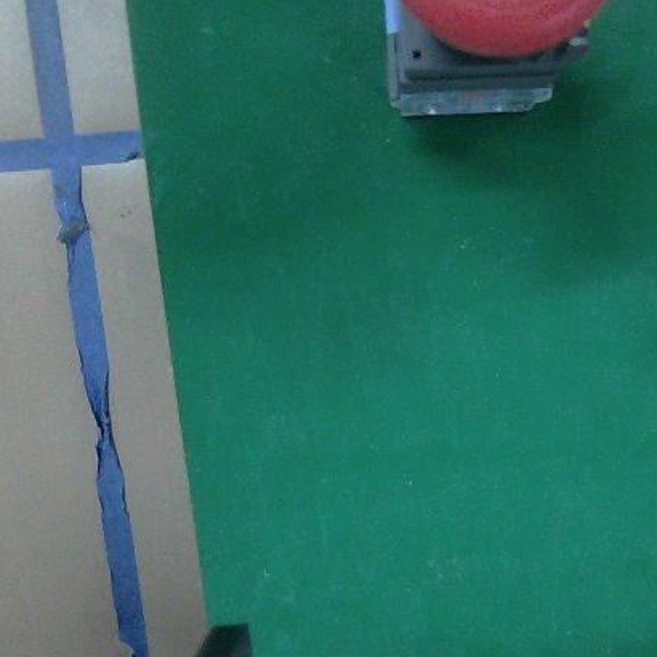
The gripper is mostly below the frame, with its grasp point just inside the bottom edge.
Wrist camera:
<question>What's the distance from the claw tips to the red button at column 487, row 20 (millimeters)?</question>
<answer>121 millimeters away.</answer>
